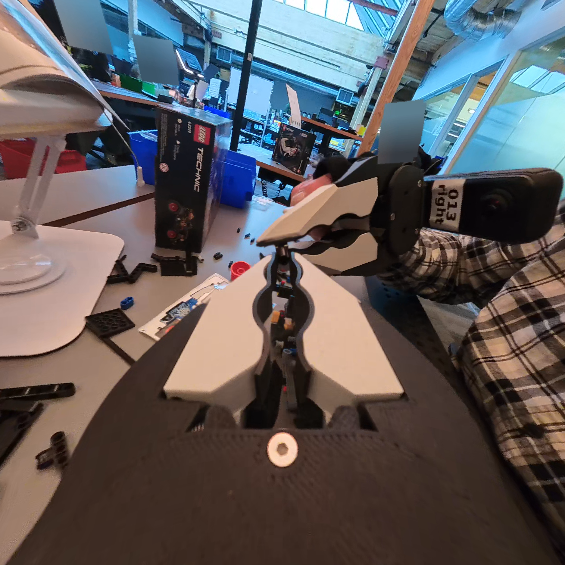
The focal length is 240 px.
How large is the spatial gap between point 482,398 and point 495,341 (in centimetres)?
6.7

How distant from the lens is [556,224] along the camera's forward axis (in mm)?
290

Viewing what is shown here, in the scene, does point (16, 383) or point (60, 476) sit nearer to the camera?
point (60, 476)

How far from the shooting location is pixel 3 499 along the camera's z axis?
0.459 ft

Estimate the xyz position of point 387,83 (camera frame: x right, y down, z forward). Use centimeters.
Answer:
(138.8, -262.5, 317.8)

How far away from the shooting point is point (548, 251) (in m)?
0.281

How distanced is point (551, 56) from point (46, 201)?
16.138 ft

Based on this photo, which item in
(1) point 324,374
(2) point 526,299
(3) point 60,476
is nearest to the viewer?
(1) point 324,374

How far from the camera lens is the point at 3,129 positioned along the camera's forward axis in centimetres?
17.8

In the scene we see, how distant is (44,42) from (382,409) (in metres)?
0.360

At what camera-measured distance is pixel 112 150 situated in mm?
2619

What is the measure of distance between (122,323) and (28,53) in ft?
0.722

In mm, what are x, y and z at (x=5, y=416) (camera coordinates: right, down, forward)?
(-187, 91, 166)

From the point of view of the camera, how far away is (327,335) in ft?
0.264

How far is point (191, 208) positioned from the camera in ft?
1.200

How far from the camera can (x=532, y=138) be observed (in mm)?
2805

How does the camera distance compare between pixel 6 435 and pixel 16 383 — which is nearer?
pixel 6 435

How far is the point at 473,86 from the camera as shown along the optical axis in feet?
12.103

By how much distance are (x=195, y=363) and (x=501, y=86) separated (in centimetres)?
474.7

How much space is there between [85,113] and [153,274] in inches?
7.24

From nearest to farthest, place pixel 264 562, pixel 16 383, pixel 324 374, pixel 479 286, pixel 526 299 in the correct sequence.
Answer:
1. pixel 264 562
2. pixel 324 374
3. pixel 16 383
4. pixel 526 299
5. pixel 479 286

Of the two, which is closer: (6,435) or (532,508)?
(6,435)

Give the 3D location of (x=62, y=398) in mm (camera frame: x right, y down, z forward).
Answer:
(-168, 89, 187)
